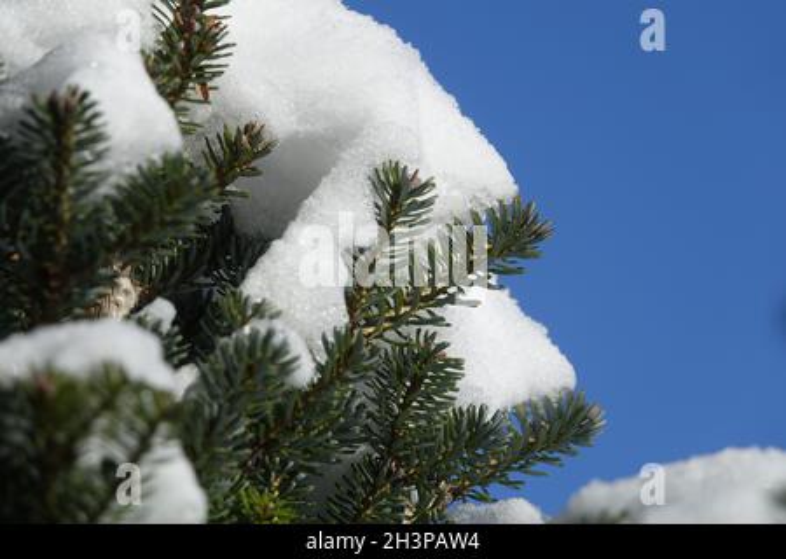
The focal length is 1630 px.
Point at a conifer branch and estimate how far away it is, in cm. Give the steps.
Pixel: (236, 152)
Endpoints: (212, 172), (264, 133)
Apparent size = sqrt((264 - 212)**2 + (172 - 133)**2) = 65 px
Real size ~ 3.6 cm
Distance = focal length * real size / apparent size = 1630 * 3.6 / 65 = 90.3 cm
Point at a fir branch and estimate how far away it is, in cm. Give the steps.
Pixel: (397, 428)
Endpoints: (358, 521), (434, 334)
Apparent size = sqrt((434 - 358)**2 + (521 - 334)**2) = 202 px
Real size ~ 11.0 cm
Distance = focal length * real size / apparent size = 1630 * 11.0 / 202 = 88.8 cm
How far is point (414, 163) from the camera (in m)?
0.932
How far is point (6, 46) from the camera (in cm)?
90.4
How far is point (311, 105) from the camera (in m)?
0.960
